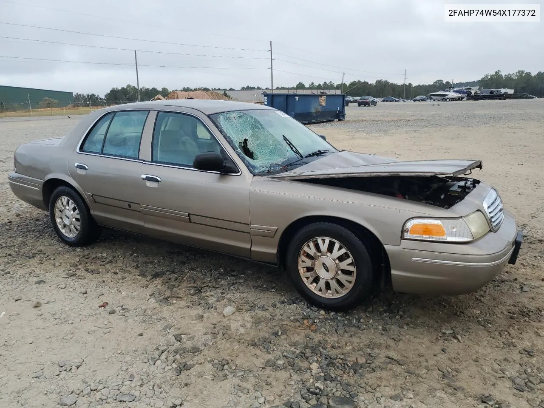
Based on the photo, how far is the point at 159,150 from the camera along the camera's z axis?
403 centimetres

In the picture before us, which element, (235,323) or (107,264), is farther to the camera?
(107,264)

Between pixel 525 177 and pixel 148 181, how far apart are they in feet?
23.2

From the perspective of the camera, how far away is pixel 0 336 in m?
3.13

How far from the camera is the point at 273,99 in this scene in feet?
67.4

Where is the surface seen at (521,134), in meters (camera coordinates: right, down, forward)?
(8.51, -2.36, 14.52)

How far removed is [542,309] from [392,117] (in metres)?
26.1

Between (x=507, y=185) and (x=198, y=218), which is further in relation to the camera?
(x=507, y=185)

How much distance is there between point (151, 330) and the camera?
10.4 ft

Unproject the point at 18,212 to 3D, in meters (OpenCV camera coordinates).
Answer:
(-3.74, 0.12, 6.27)

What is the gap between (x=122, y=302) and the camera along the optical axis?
3.60 m

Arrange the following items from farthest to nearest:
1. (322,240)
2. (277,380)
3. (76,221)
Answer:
(76,221)
(322,240)
(277,380)

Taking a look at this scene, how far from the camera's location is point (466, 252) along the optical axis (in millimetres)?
2822

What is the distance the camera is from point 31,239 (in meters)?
5.12

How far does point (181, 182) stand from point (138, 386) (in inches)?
69.2

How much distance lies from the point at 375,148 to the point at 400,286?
10.0 meters

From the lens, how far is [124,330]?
125 inches

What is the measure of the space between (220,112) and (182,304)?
1.77 metres

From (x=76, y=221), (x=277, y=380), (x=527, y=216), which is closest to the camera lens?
(x=277, y=380)

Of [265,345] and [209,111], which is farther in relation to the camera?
[209,111]

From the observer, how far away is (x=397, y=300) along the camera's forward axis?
3570 millimetres

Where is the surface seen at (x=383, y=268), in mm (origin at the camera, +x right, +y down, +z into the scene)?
(826, 478, 3135)

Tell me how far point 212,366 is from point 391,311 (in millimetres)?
1503
